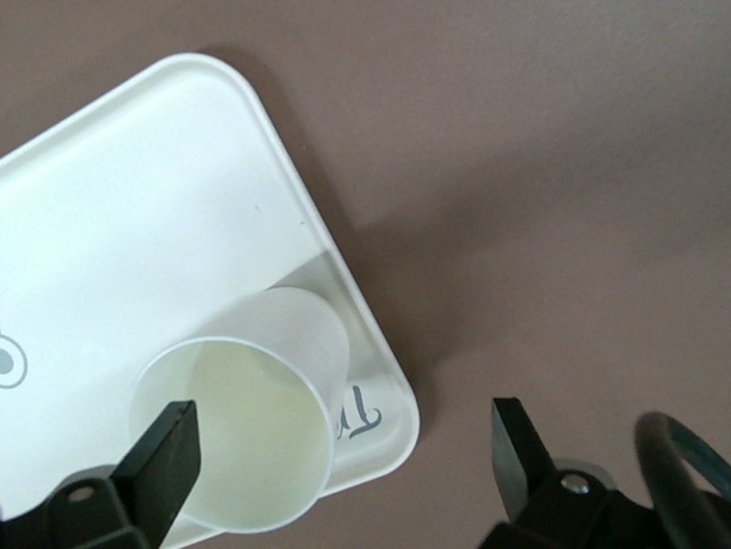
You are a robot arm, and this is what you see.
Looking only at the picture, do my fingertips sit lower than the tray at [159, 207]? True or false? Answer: True.
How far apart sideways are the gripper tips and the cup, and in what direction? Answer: Left by 5 centimetres.
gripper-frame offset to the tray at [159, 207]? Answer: Left by 10 centimetres, then up by 5 centimetres, then forward by 11 centimetres.
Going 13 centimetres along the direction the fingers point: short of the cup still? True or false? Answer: False.
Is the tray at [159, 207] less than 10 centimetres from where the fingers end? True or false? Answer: False.
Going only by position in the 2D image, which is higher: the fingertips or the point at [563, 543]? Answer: The fingertips.
